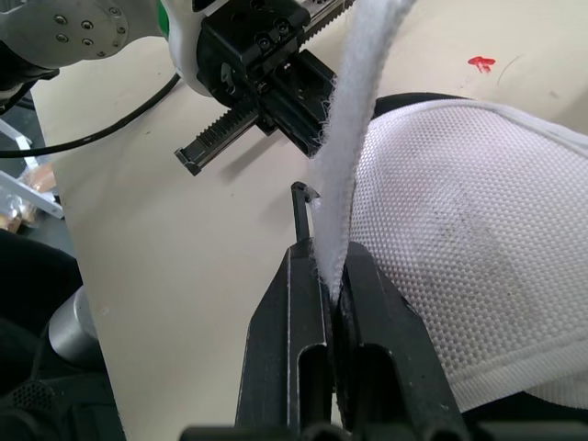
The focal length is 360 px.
(1) Tell me the distance from the camera to the spot at pixel (39, 176).
A) 38.5 inches B) 19.1 inches C) 27.1 inches D) 54.8 inches
Solution: D)
(2) closest to cam between the spot at pixel (118, 151) and the spot at pixel (418, 80)?
A) the spot at pixel (118, 151) B) the spot at pixel (418, 80)
Solution: B)
(3) How far does the camera sit from the spot at pixel (74, 389)?
A) 17.8 inches B) 12.4 inches C) 8.6 inches
Solution: B)
(4) Report the depth value at the spot at pixel (236, 127).
A) 13.9 inches B) 6.9 inches
Solution: B)
(5) How far do you reckon the spot at pixel (78, 416) is from the spot at pixel (74, 389)?
A) 1.3 inches B) 0.8 inches C) 3.7 inches D) 2.2 inches
Solution: A)
(6) Estimate the distance that separates the spot at pixel (39, 176) and the spot at pixel (418, 80).
A) 35.1 inches B) 63.3 inches
Solution: B)
(7) Which would the camera see as farther away: the spot at pixel (231, 197) or the spot at pixel (78, 416)?
A) the spot at pixel (231, 197) B) the spot at pixel (78, 416)
Solution: B)
